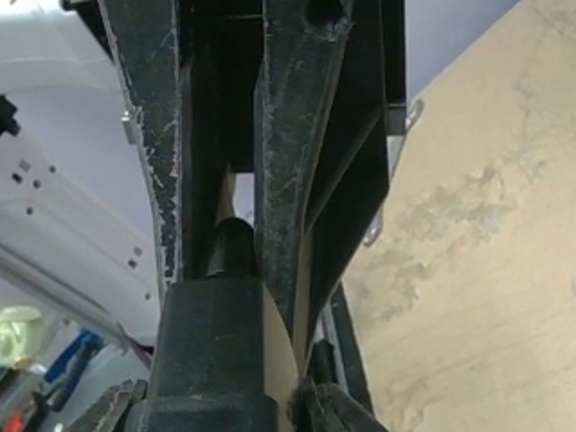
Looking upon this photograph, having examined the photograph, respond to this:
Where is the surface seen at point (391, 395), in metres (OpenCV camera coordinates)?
(0.078, 0.136, 0.606)

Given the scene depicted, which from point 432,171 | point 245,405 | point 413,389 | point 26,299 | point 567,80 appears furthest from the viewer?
point 26,299

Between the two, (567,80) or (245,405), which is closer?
(245,405)

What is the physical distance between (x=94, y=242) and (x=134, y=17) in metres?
0.402

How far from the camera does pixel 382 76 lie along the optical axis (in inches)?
7.22

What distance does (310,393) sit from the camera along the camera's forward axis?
0.402 feet

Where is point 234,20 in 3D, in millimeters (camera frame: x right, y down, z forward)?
(-13, -46, 181)

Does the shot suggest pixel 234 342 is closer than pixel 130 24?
Yes

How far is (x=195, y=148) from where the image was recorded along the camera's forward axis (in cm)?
16.2

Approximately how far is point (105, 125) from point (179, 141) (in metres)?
0.717

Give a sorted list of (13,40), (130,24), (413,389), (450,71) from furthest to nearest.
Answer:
(450,71)
(413,389)
(13,40)
(130,24)

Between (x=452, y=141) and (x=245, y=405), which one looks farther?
(x=452, y=141)

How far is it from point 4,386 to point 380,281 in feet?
2.955

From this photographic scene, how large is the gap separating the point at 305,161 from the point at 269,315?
0.138 ft

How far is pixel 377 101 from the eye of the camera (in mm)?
188

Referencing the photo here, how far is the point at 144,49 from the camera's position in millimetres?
163

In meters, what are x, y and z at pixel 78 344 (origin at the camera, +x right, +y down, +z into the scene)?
(-0.292, 0.178, 1.072)

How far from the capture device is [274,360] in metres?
0.120

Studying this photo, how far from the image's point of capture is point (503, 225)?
0.616 metres

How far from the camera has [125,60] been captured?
6.47 inches

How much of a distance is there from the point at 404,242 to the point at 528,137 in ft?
0.452

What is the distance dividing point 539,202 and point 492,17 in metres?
0.288

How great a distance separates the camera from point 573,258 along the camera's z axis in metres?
0.548
